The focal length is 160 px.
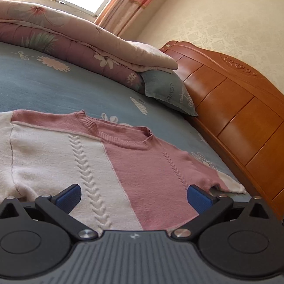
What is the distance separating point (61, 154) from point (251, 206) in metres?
0.234

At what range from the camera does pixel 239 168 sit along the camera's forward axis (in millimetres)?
783

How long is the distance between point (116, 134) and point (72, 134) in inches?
4.80

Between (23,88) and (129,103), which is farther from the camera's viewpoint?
(129,103)

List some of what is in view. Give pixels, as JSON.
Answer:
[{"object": "blown-out window", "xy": [84, 5]}]

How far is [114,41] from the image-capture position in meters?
0.714

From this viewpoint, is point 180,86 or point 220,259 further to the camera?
point 180,86

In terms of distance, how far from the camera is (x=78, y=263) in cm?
4.0

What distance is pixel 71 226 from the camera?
62 millimetres

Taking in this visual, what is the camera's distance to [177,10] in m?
1.641

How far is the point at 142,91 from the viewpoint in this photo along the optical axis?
92.3cm

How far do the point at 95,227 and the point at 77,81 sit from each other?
489 mm

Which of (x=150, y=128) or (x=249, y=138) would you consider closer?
(x=150, y=128)

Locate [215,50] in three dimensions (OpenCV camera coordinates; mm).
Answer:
(681, -839, 1221)

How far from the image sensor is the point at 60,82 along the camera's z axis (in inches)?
16.40

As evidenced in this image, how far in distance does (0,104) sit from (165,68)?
0.943 metres

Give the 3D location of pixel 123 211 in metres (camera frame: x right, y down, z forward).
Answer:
(-0.025, 0.094, 0.207)

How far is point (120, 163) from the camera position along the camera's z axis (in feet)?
0.962
